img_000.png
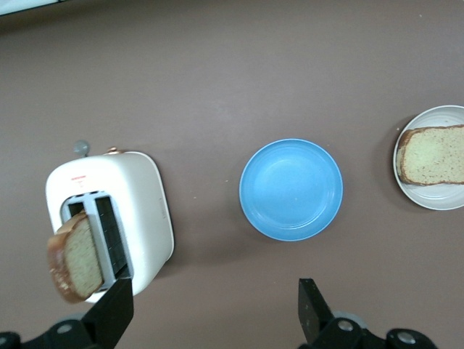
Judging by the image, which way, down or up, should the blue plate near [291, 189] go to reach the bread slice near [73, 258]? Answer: down
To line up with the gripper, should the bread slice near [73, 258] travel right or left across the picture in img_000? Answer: right
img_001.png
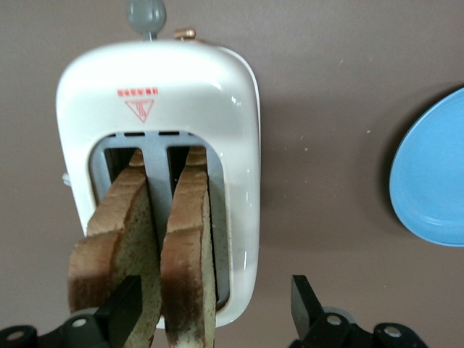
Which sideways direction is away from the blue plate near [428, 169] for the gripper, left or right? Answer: left
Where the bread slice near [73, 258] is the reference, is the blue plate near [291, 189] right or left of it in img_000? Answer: right
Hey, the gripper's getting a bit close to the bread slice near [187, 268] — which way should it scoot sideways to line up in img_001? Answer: left
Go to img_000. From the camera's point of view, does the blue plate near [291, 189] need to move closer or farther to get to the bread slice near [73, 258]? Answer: closer
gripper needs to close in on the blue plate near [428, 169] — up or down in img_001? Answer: up
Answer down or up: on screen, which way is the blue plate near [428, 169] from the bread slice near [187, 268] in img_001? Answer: up
